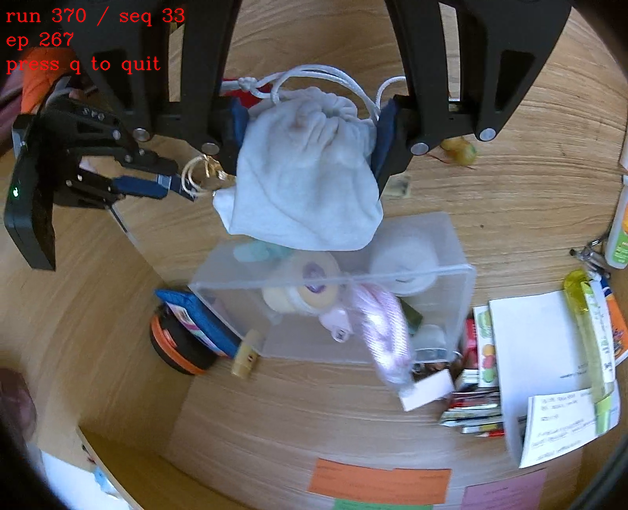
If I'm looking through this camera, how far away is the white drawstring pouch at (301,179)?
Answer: 8.1 cm
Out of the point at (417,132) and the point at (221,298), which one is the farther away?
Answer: The point at (221,298)
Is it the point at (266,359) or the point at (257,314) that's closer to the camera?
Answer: The point at (257,314)
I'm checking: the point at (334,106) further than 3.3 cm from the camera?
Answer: Yes
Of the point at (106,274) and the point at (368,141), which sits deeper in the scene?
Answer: The point at (106,274)
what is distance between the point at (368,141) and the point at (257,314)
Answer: 29.8 cm
